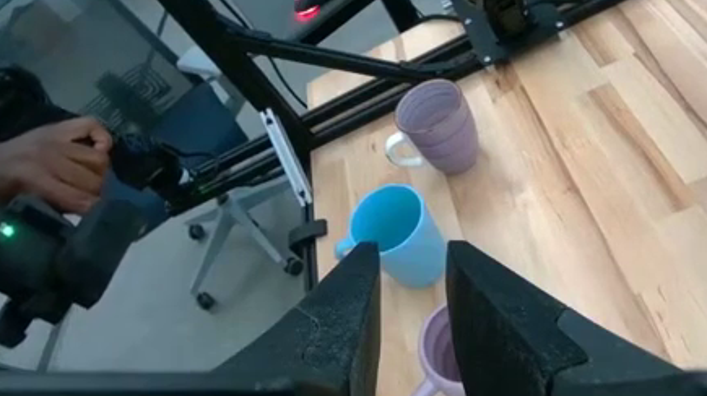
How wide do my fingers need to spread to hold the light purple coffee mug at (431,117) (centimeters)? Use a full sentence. The span of the light purple coffee mug at (431,117) from edge to edge is 9.8 centimeters.
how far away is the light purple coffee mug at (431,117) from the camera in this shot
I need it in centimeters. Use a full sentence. The distance between the lens and the light purple coffee mug at (431,117) is 64.8 centimeters.
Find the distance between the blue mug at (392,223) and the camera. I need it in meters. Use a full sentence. Seen from the camera, the blue mug at (392,223) lies at a depth of 0.599 meters.
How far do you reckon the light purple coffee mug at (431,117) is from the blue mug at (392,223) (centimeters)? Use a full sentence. From the light purple coffee mug at (431,117) to the blue mug at (392,223) it is 14.3 centimeters.
